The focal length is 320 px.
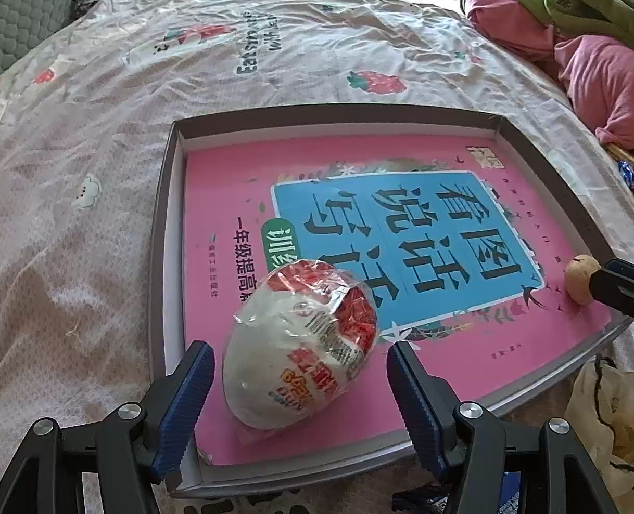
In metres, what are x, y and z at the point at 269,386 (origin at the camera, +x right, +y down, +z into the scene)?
(-0.015, 0.041, 0.096)

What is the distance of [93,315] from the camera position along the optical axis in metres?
0.14

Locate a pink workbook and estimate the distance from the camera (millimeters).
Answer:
[226,198], 200 millimeters

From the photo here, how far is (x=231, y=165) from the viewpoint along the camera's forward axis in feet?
0.71

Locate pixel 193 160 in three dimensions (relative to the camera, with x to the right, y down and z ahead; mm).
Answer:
(-90, -71, 216)

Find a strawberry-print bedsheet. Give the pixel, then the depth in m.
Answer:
(49, 198), 0.174 m

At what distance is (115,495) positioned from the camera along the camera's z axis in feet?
0.14

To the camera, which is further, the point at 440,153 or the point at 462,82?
the point at 462,82

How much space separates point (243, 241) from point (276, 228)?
0.02 m

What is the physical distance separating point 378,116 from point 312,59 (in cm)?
16.1

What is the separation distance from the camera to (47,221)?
0.535 feet

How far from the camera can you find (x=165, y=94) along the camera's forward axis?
0.26 meters

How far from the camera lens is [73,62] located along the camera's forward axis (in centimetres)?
30.4

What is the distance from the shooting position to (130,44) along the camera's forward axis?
33.2 centimetres

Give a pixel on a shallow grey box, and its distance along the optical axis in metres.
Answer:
(163, 239), 0.153 metres

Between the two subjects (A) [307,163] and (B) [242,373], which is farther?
(A) [307,163]

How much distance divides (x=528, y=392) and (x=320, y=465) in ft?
0.32

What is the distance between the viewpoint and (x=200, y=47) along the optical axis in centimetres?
33.1

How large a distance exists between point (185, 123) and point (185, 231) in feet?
0.29

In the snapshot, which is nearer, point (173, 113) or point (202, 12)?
point (173, 113)

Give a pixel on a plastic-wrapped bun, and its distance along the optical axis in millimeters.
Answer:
[304, 343], 99 millimeters
